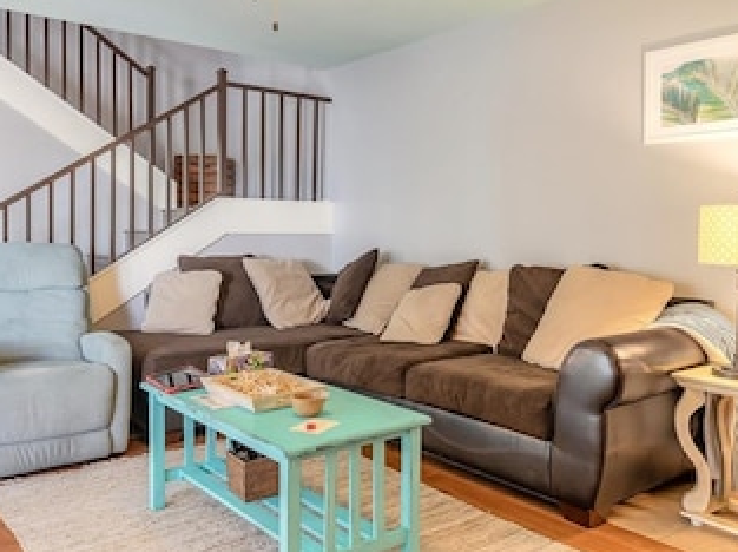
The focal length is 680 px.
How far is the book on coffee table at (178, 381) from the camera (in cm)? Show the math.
Opposite edges: (145, 382), (203, 372)
Real size: about 24.7 cm
Size in the image = sqrt((203 - 145)^2 + (382 - 372)^2) = 59 px
Distance = focal length * real size / size in the image = 680 * 24.7 / 59 = 284.7 cm
